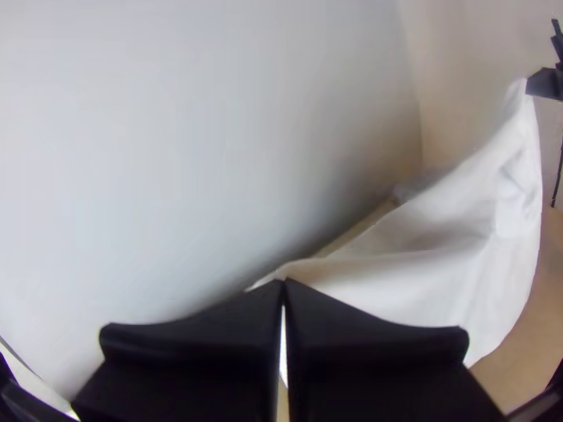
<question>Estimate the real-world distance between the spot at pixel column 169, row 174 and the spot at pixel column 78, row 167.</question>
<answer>234mm.</answer>
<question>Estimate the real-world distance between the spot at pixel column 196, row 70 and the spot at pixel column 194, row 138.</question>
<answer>173mm.</answer>
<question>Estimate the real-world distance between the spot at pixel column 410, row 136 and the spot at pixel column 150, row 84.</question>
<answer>1034mm.</answer>
